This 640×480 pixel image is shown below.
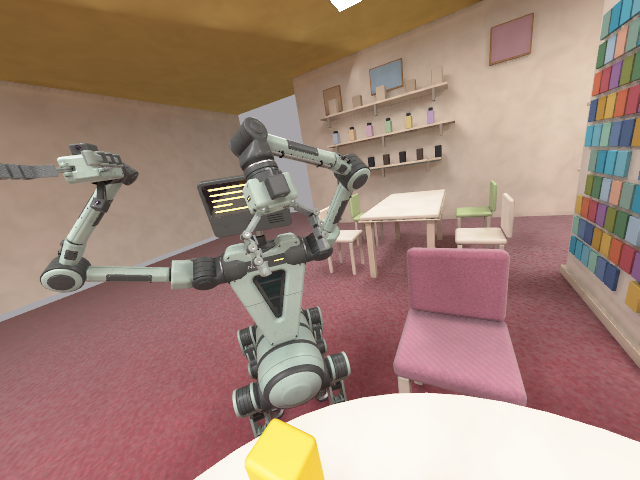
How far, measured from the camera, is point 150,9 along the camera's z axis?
2653 millimetres

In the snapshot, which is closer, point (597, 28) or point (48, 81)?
point (597, 28)

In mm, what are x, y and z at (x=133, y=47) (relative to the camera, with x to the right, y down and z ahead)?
(-2553, -2635, 3266)

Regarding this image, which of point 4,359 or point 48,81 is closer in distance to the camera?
point 4,359

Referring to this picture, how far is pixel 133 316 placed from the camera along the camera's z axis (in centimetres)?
281.6

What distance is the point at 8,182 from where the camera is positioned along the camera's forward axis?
11.771 feet

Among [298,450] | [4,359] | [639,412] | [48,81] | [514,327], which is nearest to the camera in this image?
[298,450]

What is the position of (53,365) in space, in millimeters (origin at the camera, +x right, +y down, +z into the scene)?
(-2405, 1133, 2153)

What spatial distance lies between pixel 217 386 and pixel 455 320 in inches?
61.81

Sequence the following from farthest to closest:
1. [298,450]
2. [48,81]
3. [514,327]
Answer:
[48,81], [514,327], [298,450]

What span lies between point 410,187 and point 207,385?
4.560 meters

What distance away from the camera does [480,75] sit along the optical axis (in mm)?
3770

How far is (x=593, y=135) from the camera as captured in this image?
170.8 cm

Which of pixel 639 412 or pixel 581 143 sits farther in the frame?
pixel 581 143

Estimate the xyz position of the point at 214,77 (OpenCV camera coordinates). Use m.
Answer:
(-2.016, -3.106, 4.560)

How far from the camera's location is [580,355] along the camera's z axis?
4.706ft

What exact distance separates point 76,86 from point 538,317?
697.4 cm

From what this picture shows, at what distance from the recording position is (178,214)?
5783 mm

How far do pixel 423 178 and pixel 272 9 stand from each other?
3.506 m

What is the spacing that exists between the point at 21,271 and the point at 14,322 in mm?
971

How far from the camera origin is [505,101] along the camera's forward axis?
12.237 feet

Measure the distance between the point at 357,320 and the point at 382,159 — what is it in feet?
12.333

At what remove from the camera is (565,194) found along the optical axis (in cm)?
374.7
